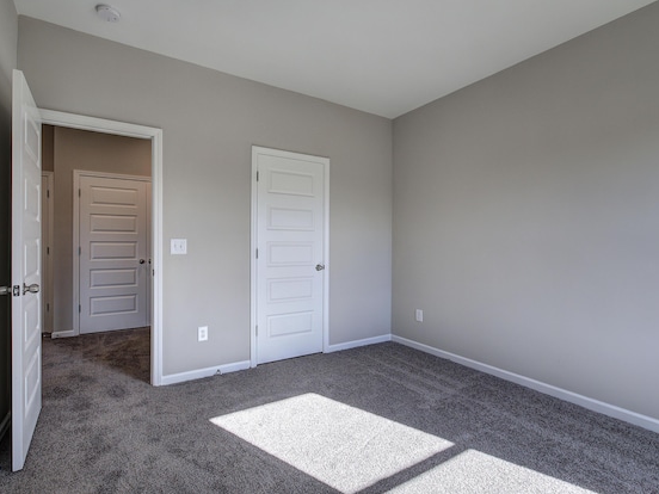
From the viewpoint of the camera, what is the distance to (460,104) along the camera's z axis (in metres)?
3.53

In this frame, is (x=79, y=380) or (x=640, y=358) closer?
(x=640, y=358)

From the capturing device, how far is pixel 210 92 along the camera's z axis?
3.08 meters

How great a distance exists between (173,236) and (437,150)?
8.97 feet

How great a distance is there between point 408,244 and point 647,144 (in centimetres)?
215

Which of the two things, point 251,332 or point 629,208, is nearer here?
point 629,208

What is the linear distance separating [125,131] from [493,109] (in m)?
3.13

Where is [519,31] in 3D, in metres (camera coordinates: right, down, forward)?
(1.36, -1.54, 2.61)

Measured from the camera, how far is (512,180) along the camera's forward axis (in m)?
3.12

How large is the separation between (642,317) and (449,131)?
86.4 inches

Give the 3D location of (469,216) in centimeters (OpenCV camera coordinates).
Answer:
(133, -29, 347)

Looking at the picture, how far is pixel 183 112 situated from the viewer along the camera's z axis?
2.95 metres

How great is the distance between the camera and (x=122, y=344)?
3928mm

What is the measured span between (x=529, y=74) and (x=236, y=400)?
346 centimetres

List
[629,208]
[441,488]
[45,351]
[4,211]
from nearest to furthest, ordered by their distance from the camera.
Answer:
[441,488] < [4,211] < [629,208] < [45,351]

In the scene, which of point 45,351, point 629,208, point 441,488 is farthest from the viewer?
point 45,351

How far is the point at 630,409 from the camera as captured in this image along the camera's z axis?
8.06 feet

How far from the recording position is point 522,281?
3052 millimetres

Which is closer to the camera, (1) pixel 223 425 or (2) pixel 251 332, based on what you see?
(1) pixel 223 425

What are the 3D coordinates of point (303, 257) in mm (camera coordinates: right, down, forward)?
(-274, 105, 3669)

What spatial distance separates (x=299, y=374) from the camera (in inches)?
125

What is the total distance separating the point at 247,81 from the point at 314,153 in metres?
0.94

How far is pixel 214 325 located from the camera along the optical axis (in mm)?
3120
